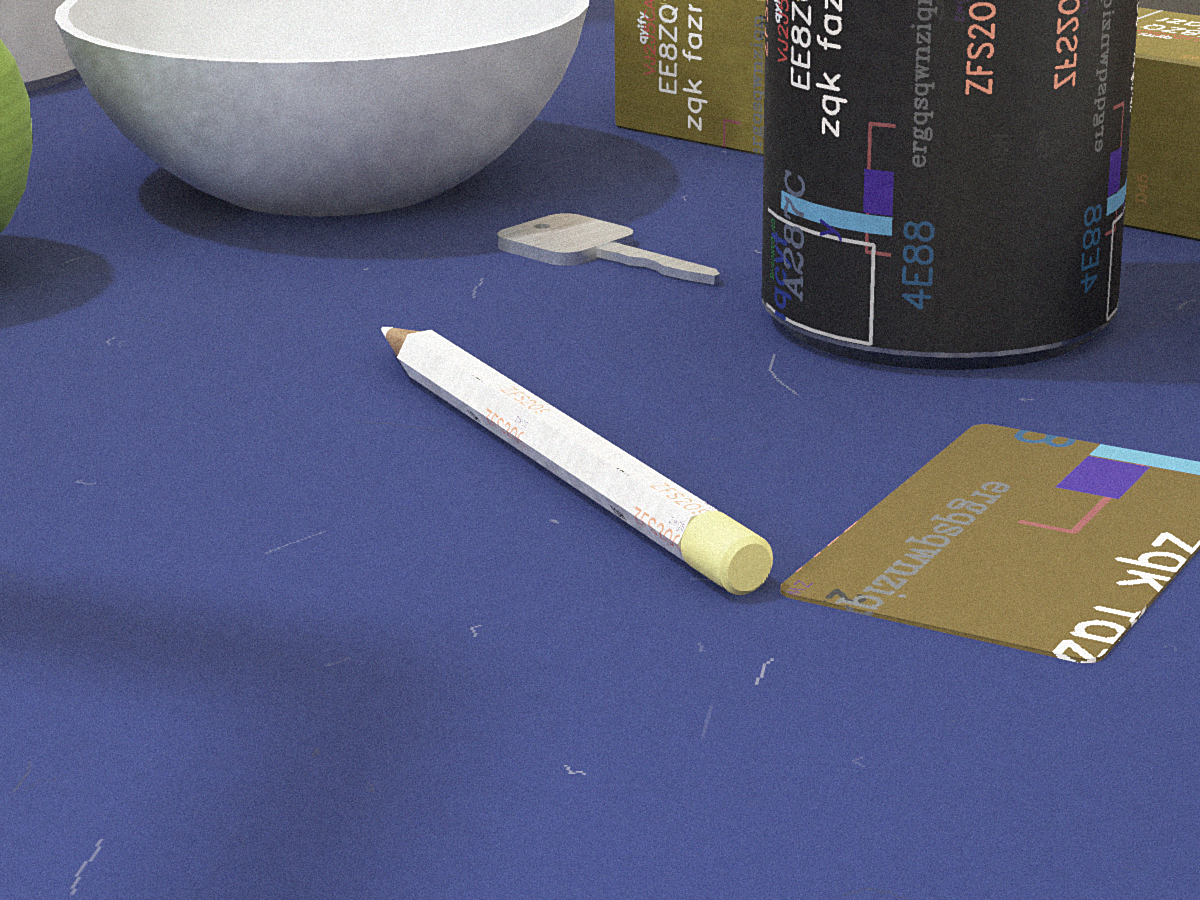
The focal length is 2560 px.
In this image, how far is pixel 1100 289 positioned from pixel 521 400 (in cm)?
12.5

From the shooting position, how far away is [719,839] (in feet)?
1.11

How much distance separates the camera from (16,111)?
54.8 centimetres

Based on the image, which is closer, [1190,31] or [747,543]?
[747,543]

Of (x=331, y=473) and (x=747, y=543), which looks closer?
(x=747, y=543)

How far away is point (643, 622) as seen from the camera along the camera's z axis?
40.1 cm

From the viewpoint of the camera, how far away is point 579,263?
22.69 inches

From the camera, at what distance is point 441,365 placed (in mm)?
490

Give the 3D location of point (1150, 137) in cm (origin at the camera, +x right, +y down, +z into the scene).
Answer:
(12.6, -7.2, 58.7)

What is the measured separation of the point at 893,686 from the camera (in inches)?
14.95

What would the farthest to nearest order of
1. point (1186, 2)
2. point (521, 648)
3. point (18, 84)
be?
point (1186, 2) → point (18, 84) → point (521, 648)

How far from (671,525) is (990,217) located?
0.11 m

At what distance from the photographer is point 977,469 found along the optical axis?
1.499 ft

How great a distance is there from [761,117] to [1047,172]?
0.570ft

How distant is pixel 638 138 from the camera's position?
68.0 centimetres

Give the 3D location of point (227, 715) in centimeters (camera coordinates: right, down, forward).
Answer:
(-5.4, 3.9, 37.3)

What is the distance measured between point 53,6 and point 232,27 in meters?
0.09

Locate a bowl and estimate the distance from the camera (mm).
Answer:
(322, 107), 572 mm

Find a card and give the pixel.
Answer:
(1017, 543)
